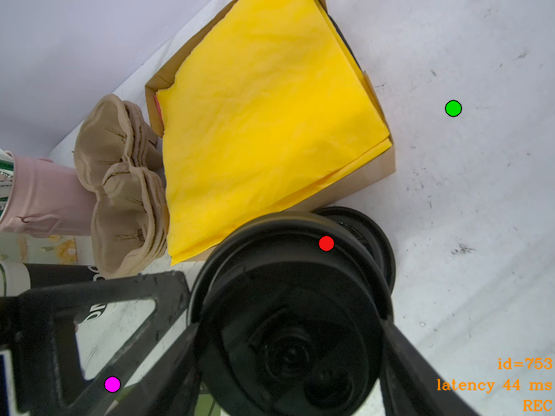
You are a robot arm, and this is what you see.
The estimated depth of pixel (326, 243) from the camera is 3.7 inches.
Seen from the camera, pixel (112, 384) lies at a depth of 3.9 inches.
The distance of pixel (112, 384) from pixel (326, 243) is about 4.0 inches.
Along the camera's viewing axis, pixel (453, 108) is 7.0 inches out.
